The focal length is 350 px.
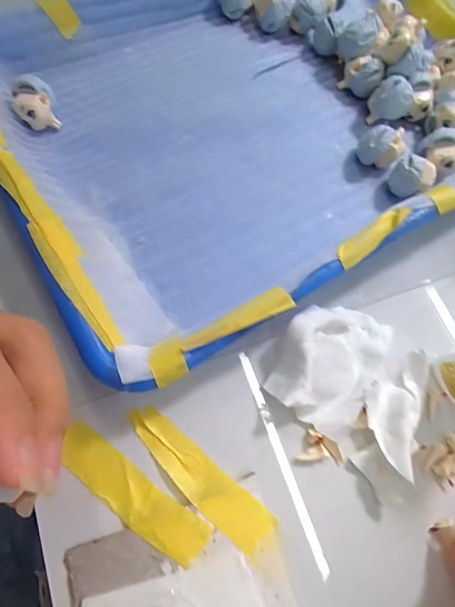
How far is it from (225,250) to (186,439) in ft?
0.346

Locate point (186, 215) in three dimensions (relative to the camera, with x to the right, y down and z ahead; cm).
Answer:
(-2.5, -5.3, 21.2)

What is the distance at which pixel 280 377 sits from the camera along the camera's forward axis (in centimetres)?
17.6

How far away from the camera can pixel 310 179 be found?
225 millimetres

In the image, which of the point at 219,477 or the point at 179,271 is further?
the point at 179,271

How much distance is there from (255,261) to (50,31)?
0.690 feet

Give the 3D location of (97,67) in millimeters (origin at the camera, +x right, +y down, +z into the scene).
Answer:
(-89, -162, 241)

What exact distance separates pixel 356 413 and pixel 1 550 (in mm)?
292

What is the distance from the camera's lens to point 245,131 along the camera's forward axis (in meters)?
0.227

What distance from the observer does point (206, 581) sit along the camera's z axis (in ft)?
0.492

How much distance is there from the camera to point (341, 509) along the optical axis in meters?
0.169

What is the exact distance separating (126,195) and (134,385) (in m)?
0.118

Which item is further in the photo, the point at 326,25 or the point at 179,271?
the point at 326,25

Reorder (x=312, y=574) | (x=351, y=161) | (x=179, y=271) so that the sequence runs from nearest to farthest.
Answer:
(x=312, y=574) < (x=179, y=271) < (x=351, y=161)

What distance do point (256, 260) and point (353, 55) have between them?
164 mm

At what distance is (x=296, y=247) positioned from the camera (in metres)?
0.213

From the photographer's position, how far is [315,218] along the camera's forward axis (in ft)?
0.715

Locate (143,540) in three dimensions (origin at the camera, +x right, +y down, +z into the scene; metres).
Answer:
(-0.037, 0.105, 0.155)

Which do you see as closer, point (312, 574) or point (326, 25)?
point (312, 574)

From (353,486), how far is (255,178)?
18.1 cm

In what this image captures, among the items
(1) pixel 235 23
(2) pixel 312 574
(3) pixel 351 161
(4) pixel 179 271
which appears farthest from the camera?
(1) pixel 235 23

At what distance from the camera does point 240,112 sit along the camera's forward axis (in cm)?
22.9

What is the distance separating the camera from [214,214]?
0.688ft
